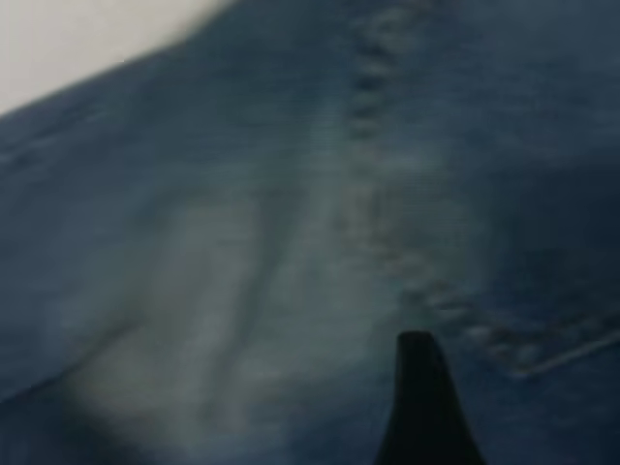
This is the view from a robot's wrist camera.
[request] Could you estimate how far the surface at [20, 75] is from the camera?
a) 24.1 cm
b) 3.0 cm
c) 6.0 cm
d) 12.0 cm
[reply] a
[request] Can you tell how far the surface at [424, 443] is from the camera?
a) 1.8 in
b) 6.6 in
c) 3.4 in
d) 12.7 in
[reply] c
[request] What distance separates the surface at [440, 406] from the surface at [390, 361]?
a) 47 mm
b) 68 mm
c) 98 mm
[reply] c
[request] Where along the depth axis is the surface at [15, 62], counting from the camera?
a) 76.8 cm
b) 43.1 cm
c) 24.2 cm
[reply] c
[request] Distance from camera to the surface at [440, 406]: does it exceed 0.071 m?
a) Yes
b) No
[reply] a
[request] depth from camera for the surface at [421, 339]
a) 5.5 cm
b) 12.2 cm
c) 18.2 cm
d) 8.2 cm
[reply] b
